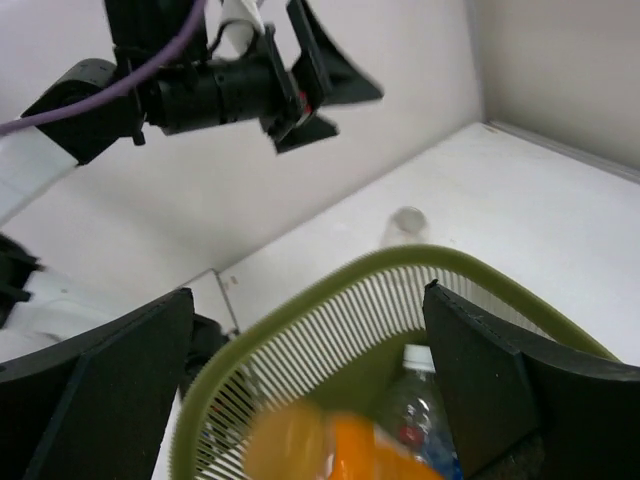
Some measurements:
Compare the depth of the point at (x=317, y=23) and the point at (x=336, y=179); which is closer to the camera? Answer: the point at (x=317, y=23)
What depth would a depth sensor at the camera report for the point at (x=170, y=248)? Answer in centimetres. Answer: 80 cm
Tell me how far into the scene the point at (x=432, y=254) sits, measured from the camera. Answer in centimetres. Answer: 30 cm
